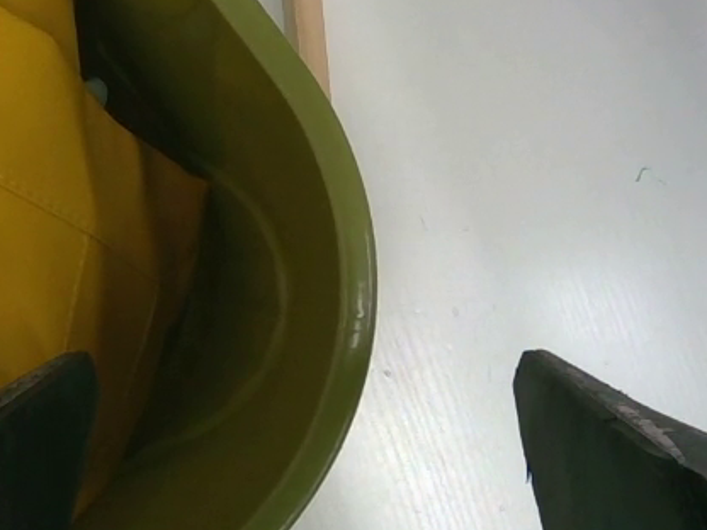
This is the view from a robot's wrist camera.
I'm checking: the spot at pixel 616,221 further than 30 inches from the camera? No
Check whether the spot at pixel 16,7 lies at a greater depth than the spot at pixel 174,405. No
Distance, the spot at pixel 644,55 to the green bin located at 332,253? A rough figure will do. 11 inches
